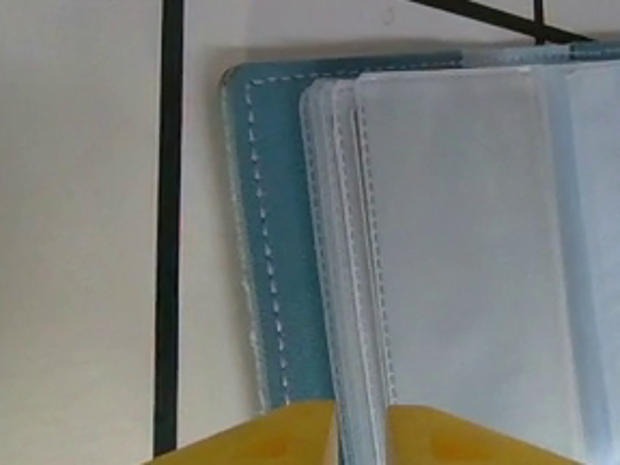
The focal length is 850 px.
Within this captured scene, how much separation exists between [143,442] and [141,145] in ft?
0.138

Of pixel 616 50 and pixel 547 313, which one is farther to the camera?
pixel 616 50

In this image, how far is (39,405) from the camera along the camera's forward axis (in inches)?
4.53

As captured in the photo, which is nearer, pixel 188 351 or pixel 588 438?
pixel 188 351

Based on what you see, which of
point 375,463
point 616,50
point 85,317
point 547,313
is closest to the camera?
point 85,317

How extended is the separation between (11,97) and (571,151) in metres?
0.119

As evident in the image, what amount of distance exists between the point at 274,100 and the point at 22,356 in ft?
0.169

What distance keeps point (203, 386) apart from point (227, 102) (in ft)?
0.140

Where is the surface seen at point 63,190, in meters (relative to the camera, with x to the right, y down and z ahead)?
(-0.033, -0.006, 0.117)

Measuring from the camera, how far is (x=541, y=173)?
0.561 ft

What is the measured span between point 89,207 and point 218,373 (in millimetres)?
33

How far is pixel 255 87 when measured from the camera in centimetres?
13.1

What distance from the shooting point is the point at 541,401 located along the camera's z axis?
6.63 inches

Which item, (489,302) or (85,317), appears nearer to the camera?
(85,317)

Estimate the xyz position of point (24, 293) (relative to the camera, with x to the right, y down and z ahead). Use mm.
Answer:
(-37, 8, 113)

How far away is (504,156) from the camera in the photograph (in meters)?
0.163

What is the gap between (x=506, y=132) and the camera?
0.163 m

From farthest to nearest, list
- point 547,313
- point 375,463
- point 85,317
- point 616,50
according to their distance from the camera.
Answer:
1. point 616,50
2. point 547,313
3. point 375,463
4. point 85,317

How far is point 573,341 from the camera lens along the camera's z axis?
179 millimetres

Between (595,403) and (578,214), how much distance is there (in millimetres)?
40

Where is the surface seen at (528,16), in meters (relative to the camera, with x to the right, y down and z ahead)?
(0.051, -0.050, 0.191)

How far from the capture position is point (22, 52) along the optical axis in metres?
0.113

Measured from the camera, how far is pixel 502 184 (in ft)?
0.530
